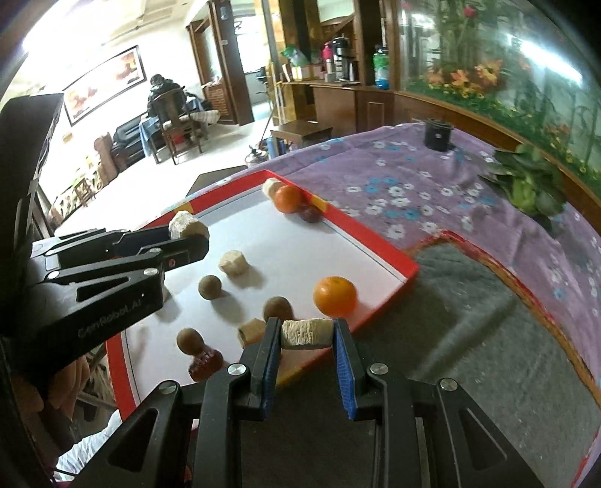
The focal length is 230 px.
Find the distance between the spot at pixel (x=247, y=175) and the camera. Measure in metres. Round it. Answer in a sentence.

The depth of the spot at pixel (x=247, y=175) is 0.31 metres.

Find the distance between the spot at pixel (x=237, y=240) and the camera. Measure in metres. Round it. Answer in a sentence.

The depth of the spot at pixel (x=237, y=240) is 0.25 metres.

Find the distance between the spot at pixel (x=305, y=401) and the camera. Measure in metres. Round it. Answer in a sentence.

The depth of the spot at pixel (x=305, y=401) is 0.14 metres.

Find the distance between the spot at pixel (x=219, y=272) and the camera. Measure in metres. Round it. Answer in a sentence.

The depth of the spot at pixel (x=219, y=272) is 0.22 metres.

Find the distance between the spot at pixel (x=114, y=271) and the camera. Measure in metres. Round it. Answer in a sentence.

The depth of the spot at pixel (x=114, y=271) is 0.08 metres.

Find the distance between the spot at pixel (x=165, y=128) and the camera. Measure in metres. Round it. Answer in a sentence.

The depth of the spot at pixel (x=165, y=128) is 2.12 metres.

